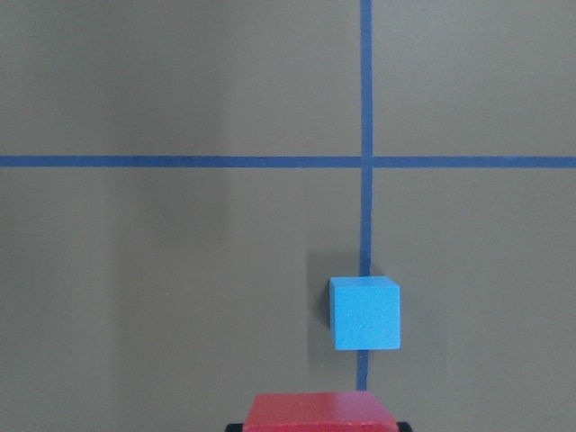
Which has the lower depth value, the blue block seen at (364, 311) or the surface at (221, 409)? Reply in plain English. Between the blue block seen at (364, 311) and the surface at (221, 409), the one that comes first in depth is the blue block seen at (364, 311).
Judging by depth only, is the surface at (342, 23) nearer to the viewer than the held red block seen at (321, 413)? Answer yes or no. no
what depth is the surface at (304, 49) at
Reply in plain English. Measured from the camera, the surface at (304, 49) is 36.8 cm away.
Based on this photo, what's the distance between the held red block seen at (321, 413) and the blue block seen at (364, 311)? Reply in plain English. The vector from the held red block seen at (321, 413) to the blue block seen at (364, 311) has a length of 18.1 cm.
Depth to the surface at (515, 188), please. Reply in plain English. The depth of the surface at (515, 188) is 36.8 cm.
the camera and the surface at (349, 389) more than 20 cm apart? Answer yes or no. yes
